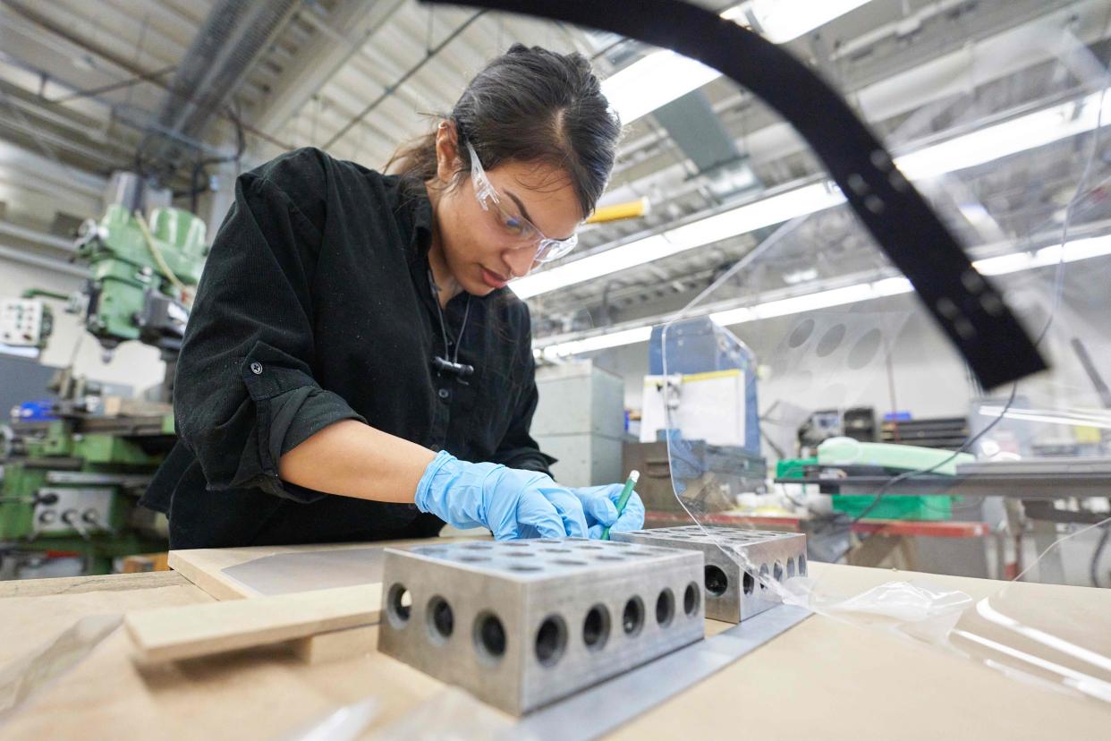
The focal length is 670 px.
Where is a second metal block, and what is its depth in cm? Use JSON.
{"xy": [725, 571], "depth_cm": 43.6}
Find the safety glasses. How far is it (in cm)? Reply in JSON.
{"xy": [515, 219], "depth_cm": 69.4}
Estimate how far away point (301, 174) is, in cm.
64.6
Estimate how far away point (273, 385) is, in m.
0.541
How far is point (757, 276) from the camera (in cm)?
60.1
